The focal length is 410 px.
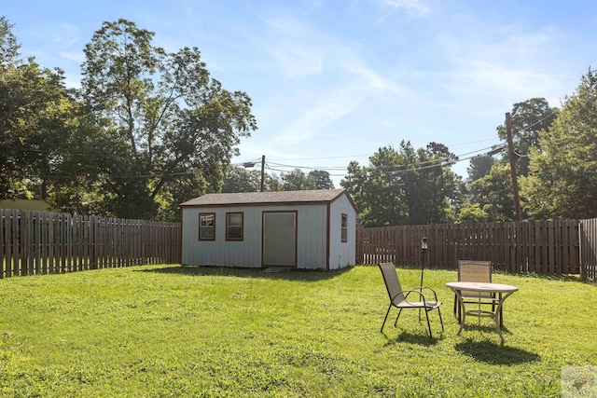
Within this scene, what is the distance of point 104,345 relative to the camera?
4.72m

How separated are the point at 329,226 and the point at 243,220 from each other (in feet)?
10.7

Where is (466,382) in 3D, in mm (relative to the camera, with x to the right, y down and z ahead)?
(1510, 1648, 3695)

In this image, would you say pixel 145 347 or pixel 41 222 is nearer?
pixel 145 347

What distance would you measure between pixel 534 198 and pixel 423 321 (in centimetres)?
2186

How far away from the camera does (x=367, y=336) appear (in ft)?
17.1

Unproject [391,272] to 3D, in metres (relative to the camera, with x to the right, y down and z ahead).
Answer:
(1.35, 1.07, 6.00)

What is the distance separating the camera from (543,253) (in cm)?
1367

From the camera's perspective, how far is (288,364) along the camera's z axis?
412cm

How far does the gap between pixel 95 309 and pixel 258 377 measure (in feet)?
13.2

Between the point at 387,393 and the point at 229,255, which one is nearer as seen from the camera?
the point at 387,393

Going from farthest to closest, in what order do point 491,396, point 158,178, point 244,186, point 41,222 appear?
point 244,186, point 158,178, point 41,222, point 491,396

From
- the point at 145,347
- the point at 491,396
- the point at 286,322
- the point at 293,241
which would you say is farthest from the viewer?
the point at 293,241

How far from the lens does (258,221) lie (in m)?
14.6

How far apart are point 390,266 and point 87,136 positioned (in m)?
23.4

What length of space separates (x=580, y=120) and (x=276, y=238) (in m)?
18.7

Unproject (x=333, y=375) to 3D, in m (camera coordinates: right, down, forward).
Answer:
(0.33, 1.64, 3.84)

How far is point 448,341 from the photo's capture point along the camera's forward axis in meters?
5.07

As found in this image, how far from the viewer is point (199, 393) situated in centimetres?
343

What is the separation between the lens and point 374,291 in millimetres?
9094

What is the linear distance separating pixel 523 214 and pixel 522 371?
3219 centimetres

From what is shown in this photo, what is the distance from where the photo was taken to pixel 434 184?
122 feet

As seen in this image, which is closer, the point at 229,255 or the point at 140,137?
the point at 229,255
